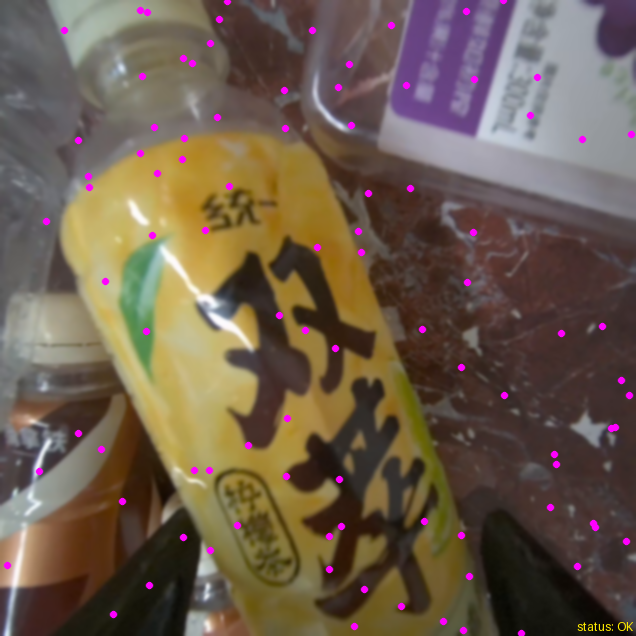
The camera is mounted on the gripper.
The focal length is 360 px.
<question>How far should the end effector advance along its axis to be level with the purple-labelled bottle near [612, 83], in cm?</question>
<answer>Still 1.4 cm.</answer>
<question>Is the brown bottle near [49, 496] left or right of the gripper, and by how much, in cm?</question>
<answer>Looks like 7.9 cm to the left.</answer>
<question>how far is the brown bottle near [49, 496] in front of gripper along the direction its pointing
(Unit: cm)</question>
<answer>0.8 cm ahead.</answer>
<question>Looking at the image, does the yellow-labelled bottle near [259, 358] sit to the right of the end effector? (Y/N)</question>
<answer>N</answer>
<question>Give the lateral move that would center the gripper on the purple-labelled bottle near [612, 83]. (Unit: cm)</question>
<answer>Approximately 5.1 cm to the right.</answer>
